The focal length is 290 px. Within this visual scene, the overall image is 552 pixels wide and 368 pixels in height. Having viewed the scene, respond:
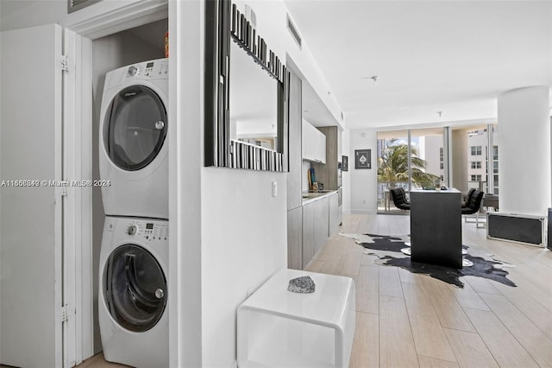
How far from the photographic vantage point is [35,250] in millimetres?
1721

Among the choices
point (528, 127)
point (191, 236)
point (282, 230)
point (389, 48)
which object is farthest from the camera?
point (528, 127)

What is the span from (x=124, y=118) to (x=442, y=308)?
2801mm

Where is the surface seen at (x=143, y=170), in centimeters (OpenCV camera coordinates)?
(-76, -8, 167)

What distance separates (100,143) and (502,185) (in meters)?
6.00

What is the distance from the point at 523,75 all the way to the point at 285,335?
5105mm

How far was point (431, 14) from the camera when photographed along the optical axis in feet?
9.10

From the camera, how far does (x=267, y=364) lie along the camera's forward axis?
1.57m

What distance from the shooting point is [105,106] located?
5.83 ft

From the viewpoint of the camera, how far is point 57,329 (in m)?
1.69

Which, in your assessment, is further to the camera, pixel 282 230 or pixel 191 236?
pixel 282 230

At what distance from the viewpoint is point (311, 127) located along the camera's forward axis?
15.9 feet

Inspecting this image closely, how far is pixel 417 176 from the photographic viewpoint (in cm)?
856

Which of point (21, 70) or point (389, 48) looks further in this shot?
point (389, 48)

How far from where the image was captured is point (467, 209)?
491 cm

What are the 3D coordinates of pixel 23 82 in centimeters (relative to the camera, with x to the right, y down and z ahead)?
(-151, -61, 174)

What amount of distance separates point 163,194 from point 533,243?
17.8 ft

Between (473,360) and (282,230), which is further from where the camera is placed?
(282,230)

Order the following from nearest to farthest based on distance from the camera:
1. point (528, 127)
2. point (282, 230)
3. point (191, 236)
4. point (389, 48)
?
point (191, 236) → point (282, 230) → point (389, 48) → point (528, 127)

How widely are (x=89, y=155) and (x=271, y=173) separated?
48.0 inches

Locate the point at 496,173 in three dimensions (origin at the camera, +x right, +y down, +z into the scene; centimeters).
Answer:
(594, -29, 783)

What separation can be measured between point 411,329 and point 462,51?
3.34 meters

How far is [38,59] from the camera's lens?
1.71 meters
